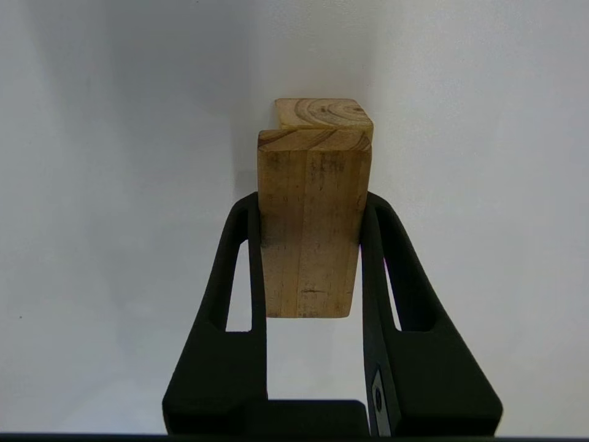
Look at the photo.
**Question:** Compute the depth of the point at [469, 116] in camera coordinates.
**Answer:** I'd say 200 mm.

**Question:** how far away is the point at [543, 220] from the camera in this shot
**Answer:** Close to 238 mm.

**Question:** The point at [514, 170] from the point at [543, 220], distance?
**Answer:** Roughly 42 mm.

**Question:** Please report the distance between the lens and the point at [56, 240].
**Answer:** Roughly 213 mm from the viewpoint.

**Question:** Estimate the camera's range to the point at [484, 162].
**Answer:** It's roughly 214 mm from the lens.

